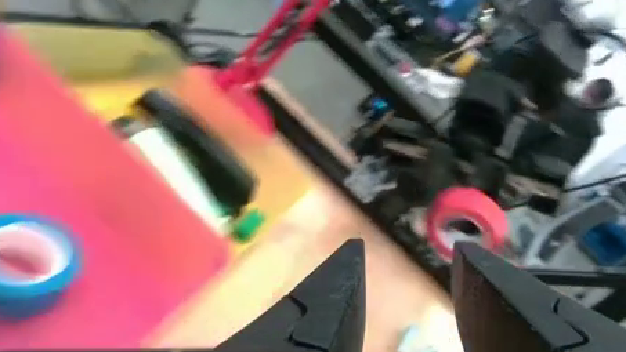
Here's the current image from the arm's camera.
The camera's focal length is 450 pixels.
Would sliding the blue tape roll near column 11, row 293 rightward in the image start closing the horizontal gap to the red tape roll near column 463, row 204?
Yes.
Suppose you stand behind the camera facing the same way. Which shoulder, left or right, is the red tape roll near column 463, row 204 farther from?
Left.
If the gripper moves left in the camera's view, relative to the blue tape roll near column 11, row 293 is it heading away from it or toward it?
Toward it.
